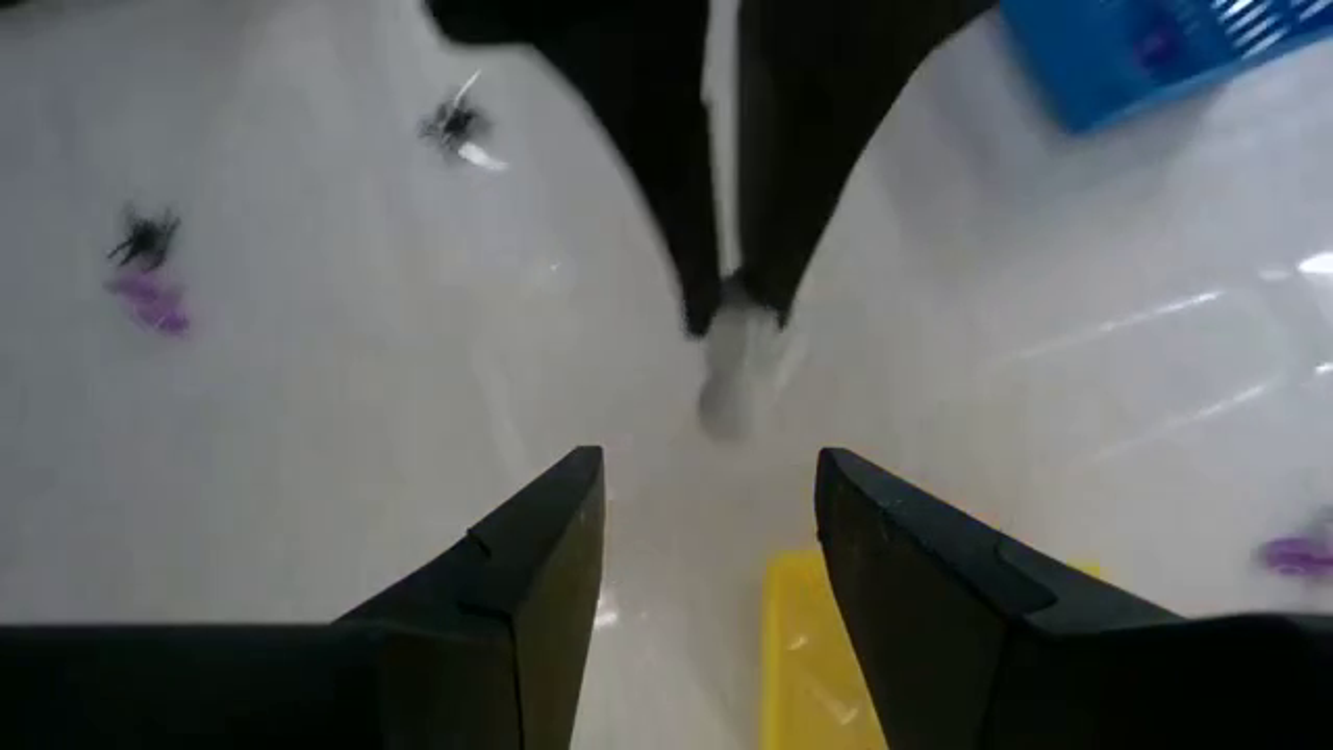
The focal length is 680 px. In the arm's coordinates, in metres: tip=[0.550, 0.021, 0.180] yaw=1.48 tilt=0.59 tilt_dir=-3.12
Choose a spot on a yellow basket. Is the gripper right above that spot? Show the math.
Yellow basket: at (821, 717)
Where the gripper would land: (718, 513)
Error right in the image: about 0.039 m
Error up in the image: about -0.078 m
Image right, in the arm's axes = (cos(yaw), sin(yaw)) = (cos(1.48), sin(1.48)) = (0.091, 0.996)
Image up, in the arm's axes = (-sin(yaw), cos(yaw)) = (-0.996, 0.091)
Move = error right * image right + error up * image up = 0.039 * (0.091, 0.996) + (-0.078) * (-0.996, 0.091) = (0.081, 0.032) m
Goal = tip + move = (0.550, 0.021) + (0.081, 0.032) = (0.631, 0.053) m
Length of the move = sqrt(0.081^2 + 0.032^2) = 0.087 m
Lined up (within 0.02 m)? 0.087 >= 0.02, so no
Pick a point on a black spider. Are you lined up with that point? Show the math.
Black spider: at (151, 232)
Where the gripper would land: (718, 513)
Error right in the image: about -0.256 m
Error up in the image: about 0.122 m
Image right, in the arm's axes = (cos(yaw), sin(yaw)) = (cos(1.48), sin(1.48)) = (0.091, 0.996)
Image up, in the arm's axes = (-sin(yaw), cos(yaw)) = (-0.996, 0.091)
Move = error right * image right + error up * image up = -0.256 * (0.091, 0.996) + 0.122 * (-0.996, 0.091) = (-0.145, -0.244) m
Goal = tip + move = (0.550, 0.021) + (-0.145, -0.244) = (0.405, -0.223) m
Length of the move = sqrt((-0.145)^2 + (-0.244)^2) = 0.284 m
Lined up (within 0.02 m)? 0.284 >= 0.02, so no
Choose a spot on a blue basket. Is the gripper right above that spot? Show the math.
Blue basket: at (1121, 55)
Where the gripper would land: (718, 513)
Error right in the image: about 0.151 m
Error up in the image: about 0.167 m
Image right, in the arm's axes = (cos(yaw), sin(yaw)) = (cos(1.48), sin(1.48)) = (0.091, 0.996)
Image up, in the arm's axes = (-sin(yaw), cos(yaw)) = (-0.996, 0.091)
Move = error right * image right + error up * image up = 0.151 * (0.091, 0.996) + 0.167 * (-0.996, 0.091) = (-0.153, 0.166) m
Goal = tip + move = (0.550, 0.021) + (-0.153, 0.166) = (0.397, 0.187) m
Length of the move = sqrt((-0.153)^2 + 0.166^2) = 0.226 m
Lined up (within 0.02 m)? 0.226 >= 0.02, so no
